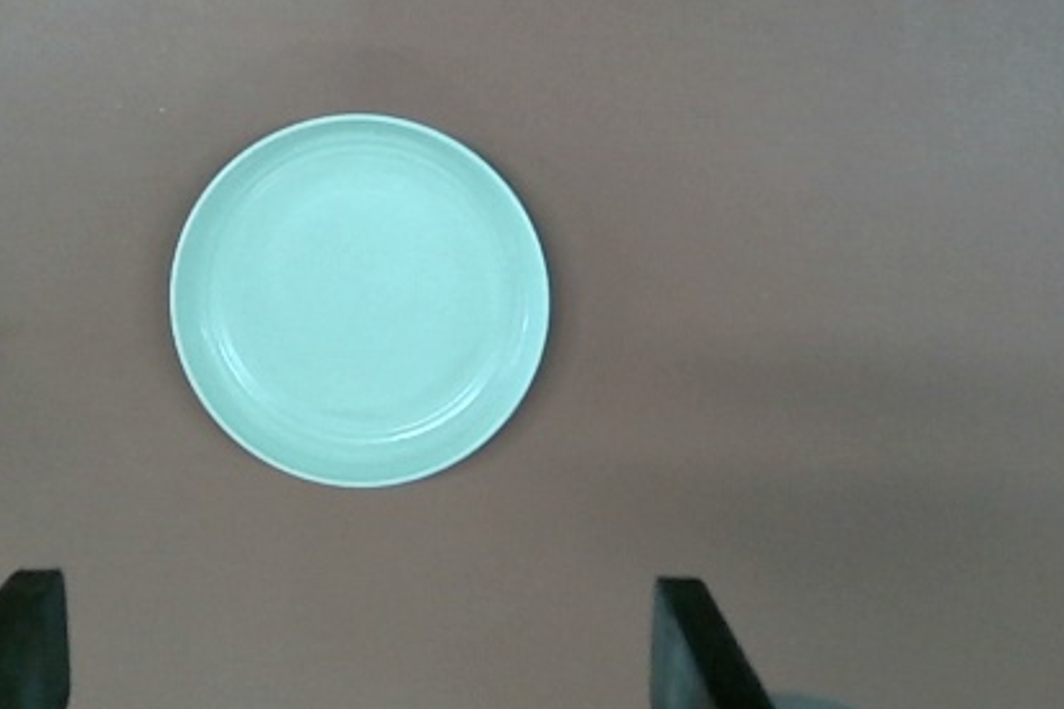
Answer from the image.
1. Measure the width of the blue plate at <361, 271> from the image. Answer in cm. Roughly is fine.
20 cm.
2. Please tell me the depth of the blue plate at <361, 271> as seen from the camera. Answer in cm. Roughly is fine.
54 cm.
